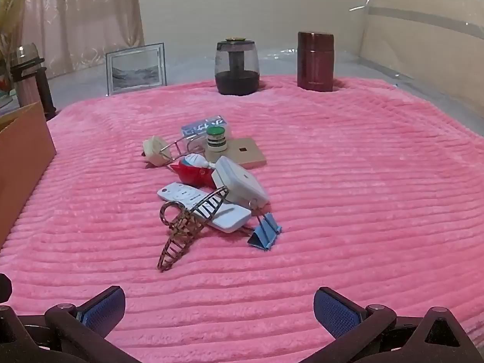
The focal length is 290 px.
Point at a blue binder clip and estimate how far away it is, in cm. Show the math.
Location: (266, 232)
Edges: (257, 248), (274, 218)
Size in pixels = √((274 - 257)² + (248 - 218)²) = 34 px
Actual size ≈ 3.9 cm
Distance = focal length × actual size / size in pixels = 290 × 3.9 / 34 = 33.3 cm
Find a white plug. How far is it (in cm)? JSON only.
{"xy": [154, 150], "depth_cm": 44.6}
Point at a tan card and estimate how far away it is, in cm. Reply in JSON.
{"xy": [247, 151], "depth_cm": 45.1}
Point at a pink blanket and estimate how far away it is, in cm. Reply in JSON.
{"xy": [336, 192], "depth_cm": 37.0}
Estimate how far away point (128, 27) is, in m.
1.768
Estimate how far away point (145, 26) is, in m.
1.231
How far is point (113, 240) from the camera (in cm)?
32.7
